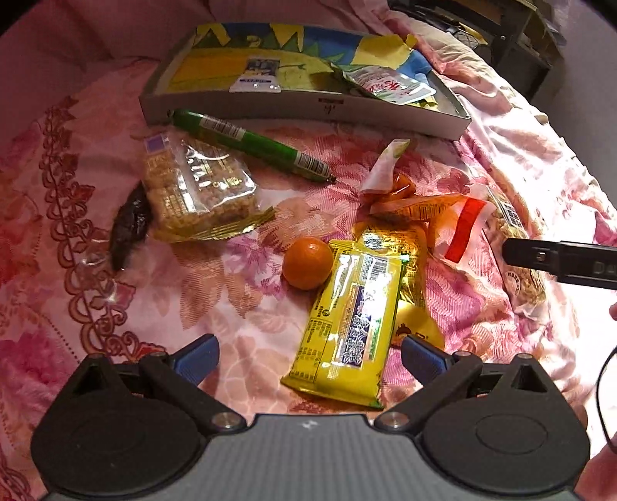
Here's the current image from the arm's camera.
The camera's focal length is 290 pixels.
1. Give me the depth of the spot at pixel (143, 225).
Approx. 0.176 metres
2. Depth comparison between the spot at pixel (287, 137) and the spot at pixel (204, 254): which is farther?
The spot at pixel (287, 137)
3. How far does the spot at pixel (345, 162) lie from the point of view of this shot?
Approx. 0.241 metres
